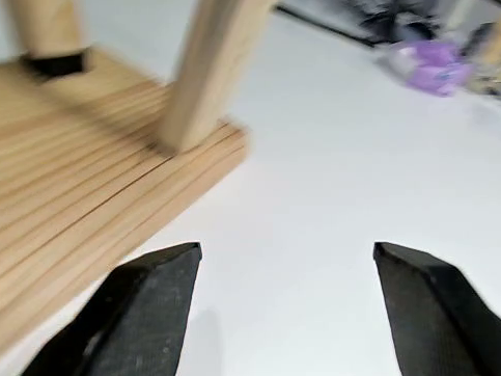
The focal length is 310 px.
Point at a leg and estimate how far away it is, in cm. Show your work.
Location: (211, 52)
Endpoints: (186, 37), (243, 65)
Size in the image = √((243 - 186)² + (65 - 37)²) = 64 px
Real size ≈ 3.3 cm
Distance from the camera = focal length × real size / size in the image = 310 × 3.3 / 64 = 16.0 cm
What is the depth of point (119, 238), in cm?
15.1
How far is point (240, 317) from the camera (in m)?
0.154
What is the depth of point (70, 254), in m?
0.131
